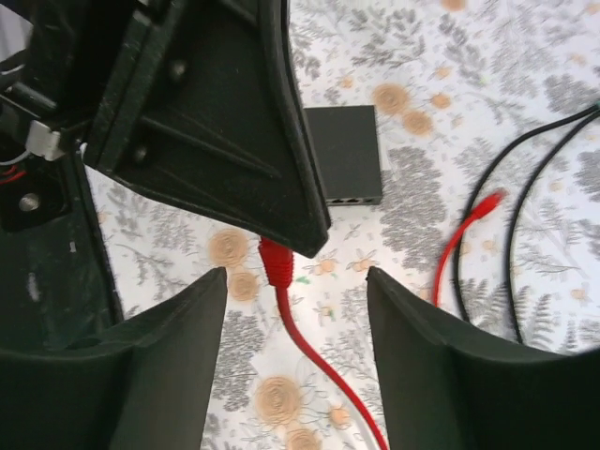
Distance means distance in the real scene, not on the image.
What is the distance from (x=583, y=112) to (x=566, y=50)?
3.34 inches

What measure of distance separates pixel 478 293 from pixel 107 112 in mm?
336

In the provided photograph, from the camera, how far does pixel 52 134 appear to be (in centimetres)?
9.2

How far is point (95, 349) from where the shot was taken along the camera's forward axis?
0.068 meters

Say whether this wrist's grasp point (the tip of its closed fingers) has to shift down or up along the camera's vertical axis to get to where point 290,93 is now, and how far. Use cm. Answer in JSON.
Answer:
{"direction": "up", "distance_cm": 6.0}

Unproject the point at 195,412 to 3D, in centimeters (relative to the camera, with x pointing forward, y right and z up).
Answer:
(10.7, -3.1, -5.4)

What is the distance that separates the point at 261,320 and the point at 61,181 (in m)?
0.259

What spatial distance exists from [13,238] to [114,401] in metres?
0.409

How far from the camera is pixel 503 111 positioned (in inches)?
15.48

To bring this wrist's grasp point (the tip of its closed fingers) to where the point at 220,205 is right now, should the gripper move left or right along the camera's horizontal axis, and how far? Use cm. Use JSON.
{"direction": "left", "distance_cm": 2.7}

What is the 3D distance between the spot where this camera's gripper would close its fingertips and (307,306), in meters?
0.201

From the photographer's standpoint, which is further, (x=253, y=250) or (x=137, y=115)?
(x=253, y=250)

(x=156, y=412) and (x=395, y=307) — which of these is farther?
(x=395, y=307)

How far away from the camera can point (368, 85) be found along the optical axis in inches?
16.11

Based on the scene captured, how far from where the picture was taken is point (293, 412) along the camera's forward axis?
1.043 ft

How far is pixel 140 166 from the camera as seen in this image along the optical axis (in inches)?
4.67

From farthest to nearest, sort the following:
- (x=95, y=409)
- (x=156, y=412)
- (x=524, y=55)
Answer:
1. (x=524, y=55)
2. (x=156, y=412)
3. (x=95, y=409)

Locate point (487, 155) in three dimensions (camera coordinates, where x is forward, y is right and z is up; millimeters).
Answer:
(379, 194, 77)

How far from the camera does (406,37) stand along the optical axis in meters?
0.426

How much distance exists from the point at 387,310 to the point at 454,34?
42.7 cm

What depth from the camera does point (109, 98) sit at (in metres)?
0.100

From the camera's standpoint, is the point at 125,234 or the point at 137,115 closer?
the point at 137,115

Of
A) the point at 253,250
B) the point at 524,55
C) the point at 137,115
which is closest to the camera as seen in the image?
the point at 137,115

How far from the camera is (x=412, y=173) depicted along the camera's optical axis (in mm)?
377

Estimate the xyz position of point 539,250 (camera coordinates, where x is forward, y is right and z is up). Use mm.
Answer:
(349, 229, -21)

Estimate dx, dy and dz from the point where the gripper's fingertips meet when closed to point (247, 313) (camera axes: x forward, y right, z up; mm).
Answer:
(195, -48, -60)

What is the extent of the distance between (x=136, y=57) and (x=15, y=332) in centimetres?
37.1
